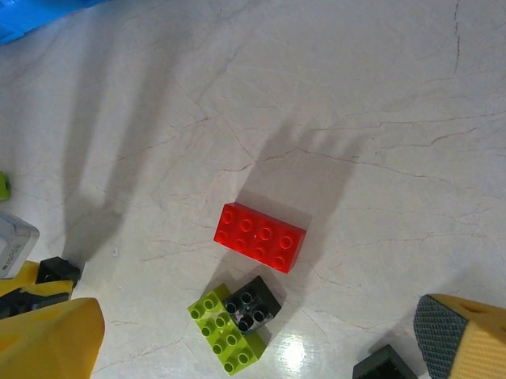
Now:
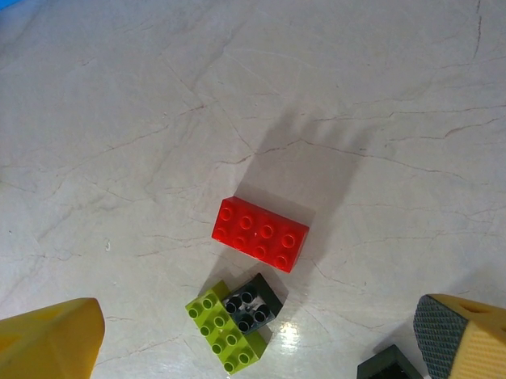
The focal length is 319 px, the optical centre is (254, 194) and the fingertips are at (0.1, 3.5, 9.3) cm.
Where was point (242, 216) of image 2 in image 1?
[242, 219]
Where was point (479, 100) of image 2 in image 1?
[461, 111]
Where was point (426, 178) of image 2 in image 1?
[415, 183]
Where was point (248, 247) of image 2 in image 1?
[248, 248]
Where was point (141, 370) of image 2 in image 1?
[144, 374]
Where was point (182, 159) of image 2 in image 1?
[187, 168]
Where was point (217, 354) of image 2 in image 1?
[218, 354]
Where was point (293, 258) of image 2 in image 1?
[291, 259]
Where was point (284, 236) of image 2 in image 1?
[282, 238]
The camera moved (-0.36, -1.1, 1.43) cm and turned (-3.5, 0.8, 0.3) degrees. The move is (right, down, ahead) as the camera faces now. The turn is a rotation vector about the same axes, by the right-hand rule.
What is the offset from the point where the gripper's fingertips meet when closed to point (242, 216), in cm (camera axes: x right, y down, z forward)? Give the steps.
Same point in image 1: (242, 219)
Lens distortion: small
With the camera's turn undone = (242, 219) rotated by (3.5, -0.8, -0.3) degrees = (238, 200)
Disparity in y = 200 - 216 = -16 px
Pixels from centre = 200 - 194 = 6 px
Depth = (focal length * move down - pixels from centre * move ahead) / disparity = (319 * (-1.1) - 6 * 1.43) / (-16) = (-350.9 - 8.58) / (-16) = -359.48 / (-16) = 22.5 cm
Right of the camera = (x - centre x) * depth / focal length = (242 - 254) * 22.5 / 319 = -0.8 cm
Down from the camera = (y - centre y) * depth / focal length = (216 - 194) * 22.5 / 319 = 1.6 cm
Offset = (right, down, depth) - fingertips = (-0.8, 1.6, 22.5) - (0.1, 3.5, 9.3) = (-0.9, -1.9, 13.2) cm
Between the fingers? no
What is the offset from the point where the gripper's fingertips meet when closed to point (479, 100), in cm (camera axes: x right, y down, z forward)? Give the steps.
Same point in image 1: (461, 111)
Lens distortion: small
With the camera's turn undone = (461, 111) rotated by (3.5, -0.8, -0.3) degrees = (458, 90)
Disparity in x = 458 - 479 = -21 px
Pixels from centre = 458 - 254 = 204 px
Depth = (focal length * move right - pixels from centre * move ahead) / disparity = (319 * (-0.36) - 204 * 1.43) / (-21) = (-114.84 - 291.72) / (-21) = -406.56 / (-21) = 19.4 cm
Right of the camera ~ 13.9 cm
Down from the camera ~ -5.8 cm
Offset = (right, down, depth) - fingertips = (13.9, -5.8, 19.4) - (0.1, 3.5, 9.3) = (13.8, -9.3, 10.1) cm
Between the fingers? no
